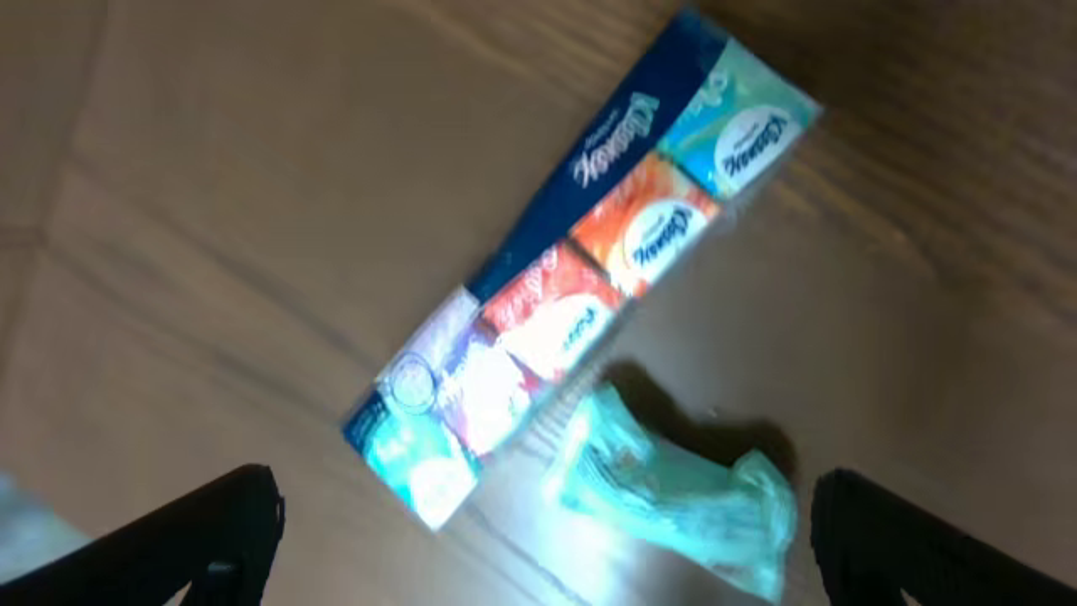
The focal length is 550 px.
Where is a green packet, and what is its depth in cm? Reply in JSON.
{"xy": [712, 512], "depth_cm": 24.8}
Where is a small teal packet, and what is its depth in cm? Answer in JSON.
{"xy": [746, 116], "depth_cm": 22.0}
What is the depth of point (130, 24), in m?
0.361
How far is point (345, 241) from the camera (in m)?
0.336
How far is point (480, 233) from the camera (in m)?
0.313
